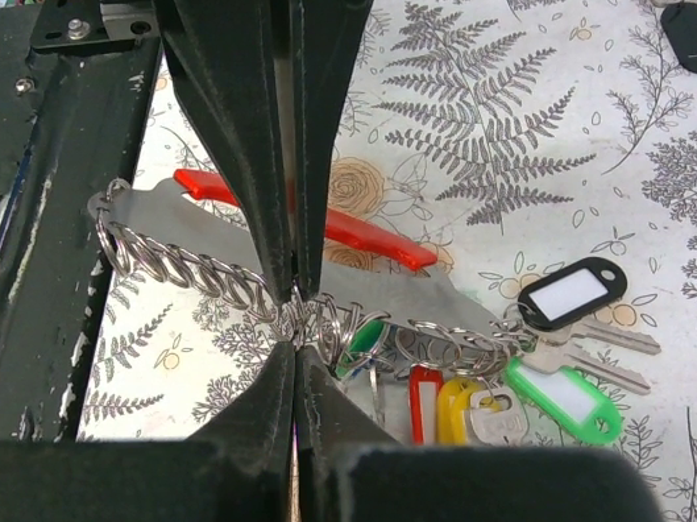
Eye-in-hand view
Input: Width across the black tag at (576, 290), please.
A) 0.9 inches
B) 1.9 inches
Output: A
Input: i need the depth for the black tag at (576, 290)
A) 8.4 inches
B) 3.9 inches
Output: A
